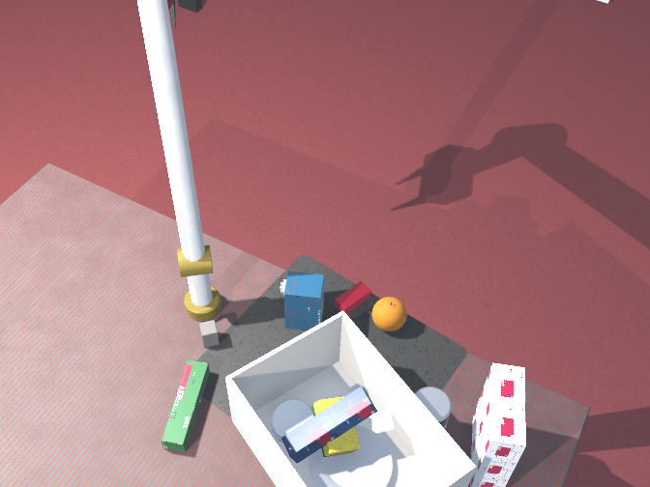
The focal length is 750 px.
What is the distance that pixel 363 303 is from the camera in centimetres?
166.5

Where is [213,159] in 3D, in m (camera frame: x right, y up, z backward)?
(-0.429, 0.321, -2.886)

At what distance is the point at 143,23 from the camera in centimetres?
116.9

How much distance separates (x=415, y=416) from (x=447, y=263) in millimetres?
1279

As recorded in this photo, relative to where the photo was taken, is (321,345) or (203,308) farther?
(203,308)

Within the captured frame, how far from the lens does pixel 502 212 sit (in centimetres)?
274.1

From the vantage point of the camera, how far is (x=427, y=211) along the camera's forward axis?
273.7 cm

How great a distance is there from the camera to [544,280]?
254.1cm

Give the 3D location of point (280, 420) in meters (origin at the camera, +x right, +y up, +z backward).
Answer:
(-0.086, -0.340, -1.438)

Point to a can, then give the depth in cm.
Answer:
(289, 416), 144.3 cm

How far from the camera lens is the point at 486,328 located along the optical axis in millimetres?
2413

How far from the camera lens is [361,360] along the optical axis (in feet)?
4.79

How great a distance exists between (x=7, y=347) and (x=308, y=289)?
25.34 inches

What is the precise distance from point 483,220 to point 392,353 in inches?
49.08

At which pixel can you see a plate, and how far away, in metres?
(354,464), 1.417 metres

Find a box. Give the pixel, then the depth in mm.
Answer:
(186, 406), 1457 mm

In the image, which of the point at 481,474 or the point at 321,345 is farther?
the point at 321,345

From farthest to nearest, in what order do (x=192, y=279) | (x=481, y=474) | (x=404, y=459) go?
(x=192, y=279) → (x=404, y=459) → (x=481, y=474)

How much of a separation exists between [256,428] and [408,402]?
0.901ft

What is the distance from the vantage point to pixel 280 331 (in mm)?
1613
